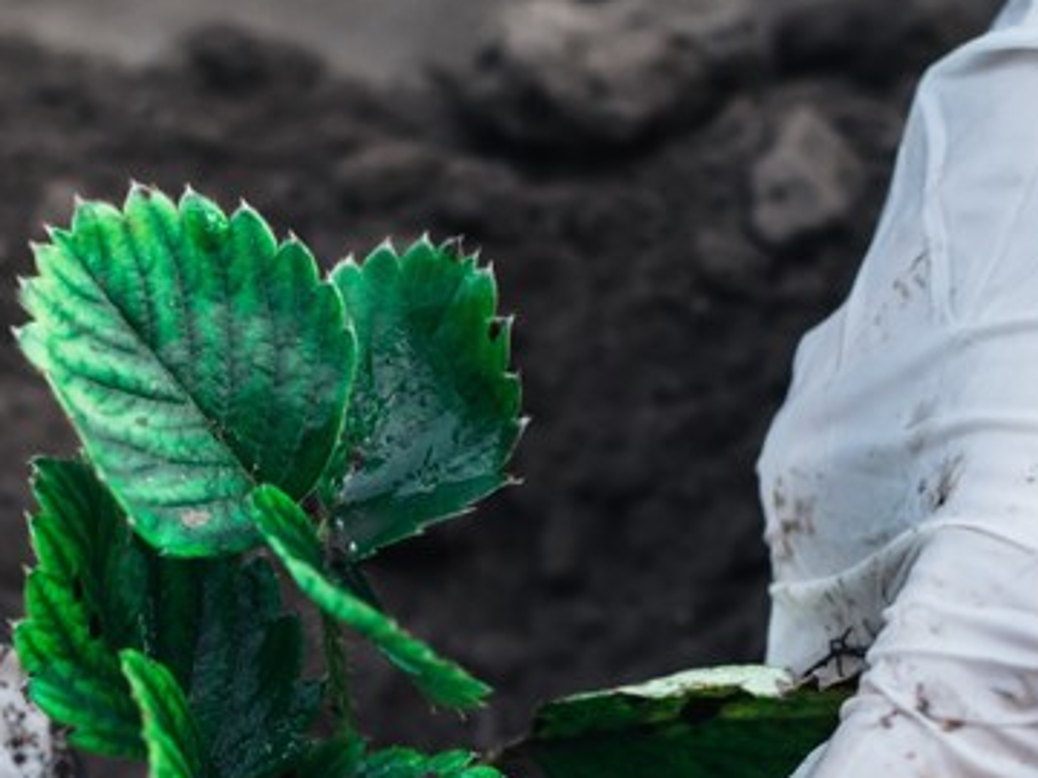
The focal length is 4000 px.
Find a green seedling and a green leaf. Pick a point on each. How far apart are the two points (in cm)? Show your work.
Green seedling: pixel (272, 632), depth: about 46.0 cm
Green leaf: pixel (188, 361), depth: about 44.7 cm
Gap in the image plane: about 3.1 cm
Depth gap = 46.0 - 44.7 = 1.3 cm
Total distance = sqrt(gap in the image plane^2 + depth gap^2) = sqrt(3.1^2 + 1.3^2) = 3.4 cm
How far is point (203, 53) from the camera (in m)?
0.637
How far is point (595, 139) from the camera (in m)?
0.618
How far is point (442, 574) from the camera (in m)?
0.593
